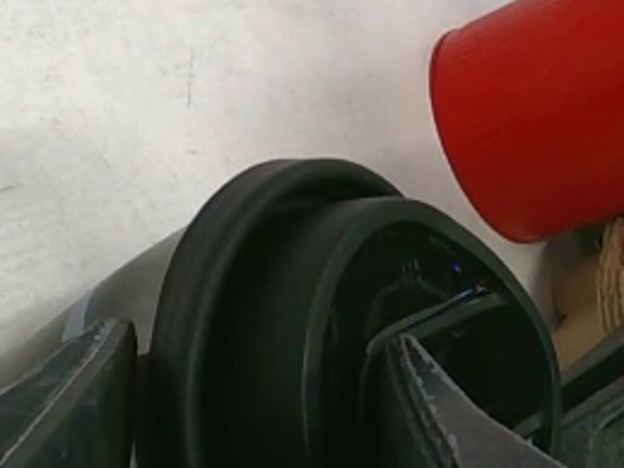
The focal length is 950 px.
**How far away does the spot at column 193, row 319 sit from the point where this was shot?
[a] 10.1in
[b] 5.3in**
b

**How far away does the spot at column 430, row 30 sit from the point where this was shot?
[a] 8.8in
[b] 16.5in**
b

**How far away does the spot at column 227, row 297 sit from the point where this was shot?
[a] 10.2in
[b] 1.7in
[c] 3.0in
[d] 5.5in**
d

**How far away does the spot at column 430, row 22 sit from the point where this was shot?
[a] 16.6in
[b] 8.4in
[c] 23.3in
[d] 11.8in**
a

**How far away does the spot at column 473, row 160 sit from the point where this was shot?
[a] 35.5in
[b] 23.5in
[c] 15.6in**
c

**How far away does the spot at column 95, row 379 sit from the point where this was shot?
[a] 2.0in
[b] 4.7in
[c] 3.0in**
b

